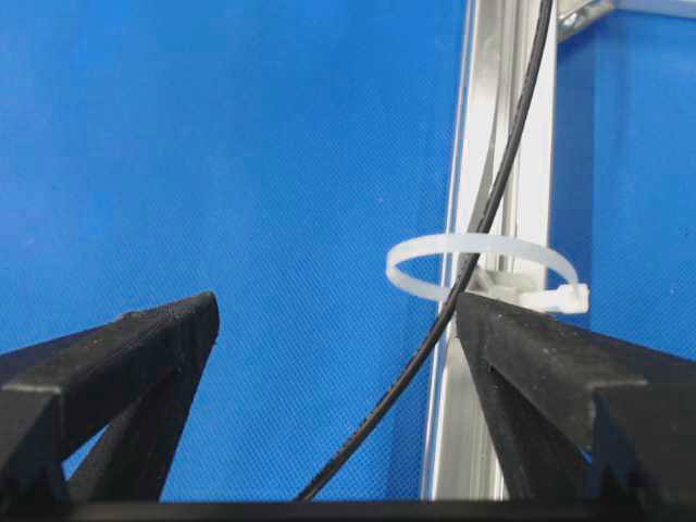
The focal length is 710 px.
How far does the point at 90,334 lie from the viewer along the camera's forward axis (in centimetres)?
11.8

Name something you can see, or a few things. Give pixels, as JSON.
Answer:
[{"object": "wire", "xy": [492, 208]}, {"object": "white ring", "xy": [484, 248]}]

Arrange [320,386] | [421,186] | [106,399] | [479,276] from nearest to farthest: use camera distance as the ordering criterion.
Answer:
[106,399] < [479,276] < [320,386] < [421,186]

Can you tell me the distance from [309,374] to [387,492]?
4.4 centimetres

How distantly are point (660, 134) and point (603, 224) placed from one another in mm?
46

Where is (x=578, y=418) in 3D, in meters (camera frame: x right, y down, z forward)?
(0.031, 0.020, 0.094)

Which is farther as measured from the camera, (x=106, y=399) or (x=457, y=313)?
(x=457, y=313)

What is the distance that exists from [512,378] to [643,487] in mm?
43

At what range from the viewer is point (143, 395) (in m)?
0.113

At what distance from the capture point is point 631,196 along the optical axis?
0.256 meters

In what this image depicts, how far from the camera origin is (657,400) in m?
0.088

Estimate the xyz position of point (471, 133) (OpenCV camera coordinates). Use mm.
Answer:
(42, -45, 230)

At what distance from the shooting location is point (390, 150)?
261mm

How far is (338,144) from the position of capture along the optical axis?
0.860 feet

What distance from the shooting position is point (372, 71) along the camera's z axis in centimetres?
27.4

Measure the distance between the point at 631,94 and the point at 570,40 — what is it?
3.3 cm

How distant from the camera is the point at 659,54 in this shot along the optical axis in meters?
0.280

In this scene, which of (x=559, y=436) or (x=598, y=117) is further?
(x=598, y=117)
